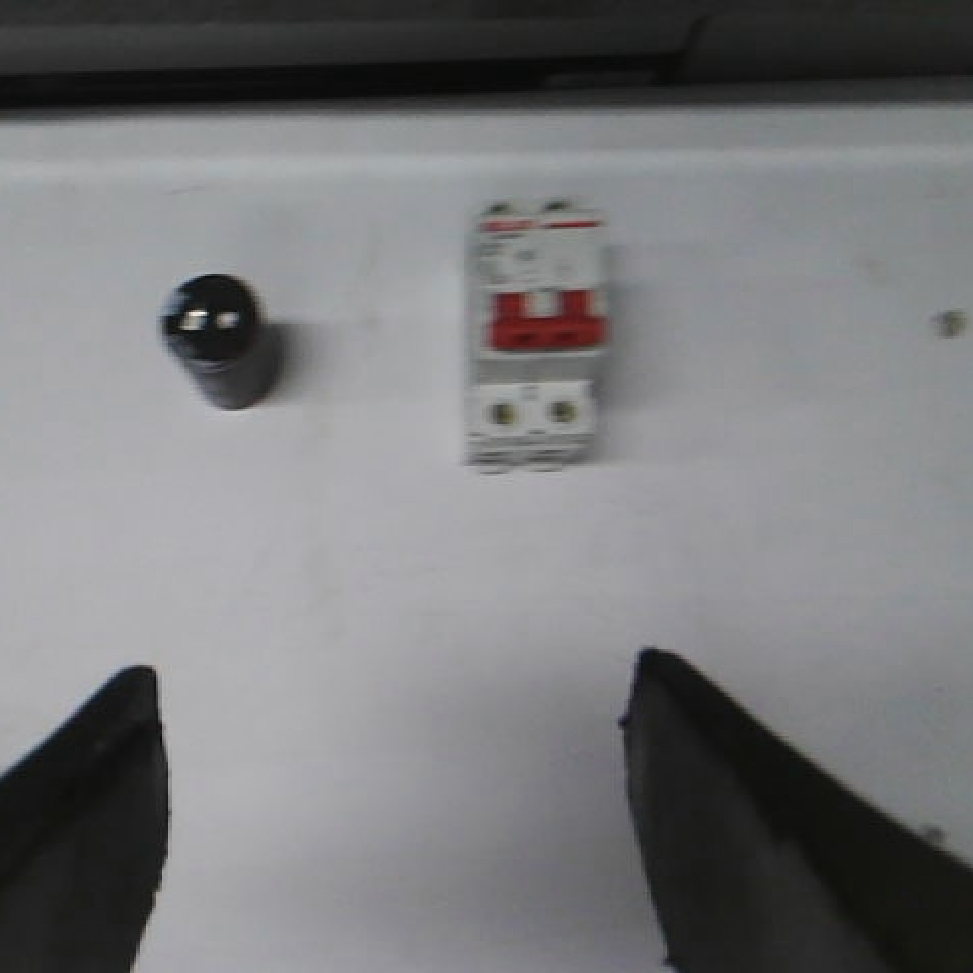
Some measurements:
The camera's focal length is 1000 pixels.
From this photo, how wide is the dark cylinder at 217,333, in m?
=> ~0.028m
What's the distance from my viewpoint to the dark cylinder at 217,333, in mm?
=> ~295mm
